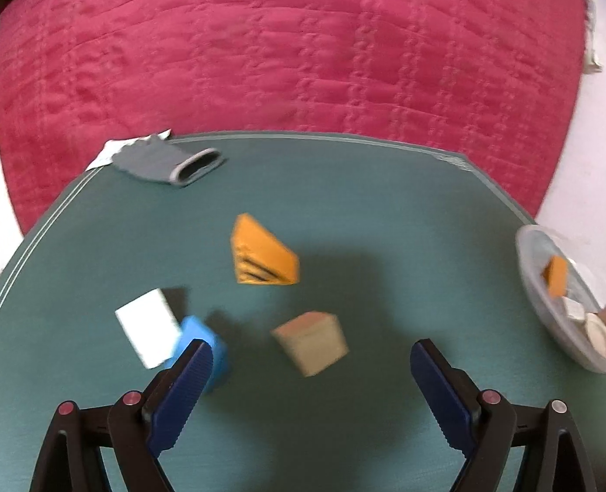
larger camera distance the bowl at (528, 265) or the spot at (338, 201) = spot at (338, 201)
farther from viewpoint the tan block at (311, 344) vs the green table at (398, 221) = green table
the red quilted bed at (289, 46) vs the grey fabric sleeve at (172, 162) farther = red quilted bed
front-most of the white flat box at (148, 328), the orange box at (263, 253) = white flat box
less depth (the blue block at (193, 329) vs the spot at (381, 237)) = blue block at (193, 329)
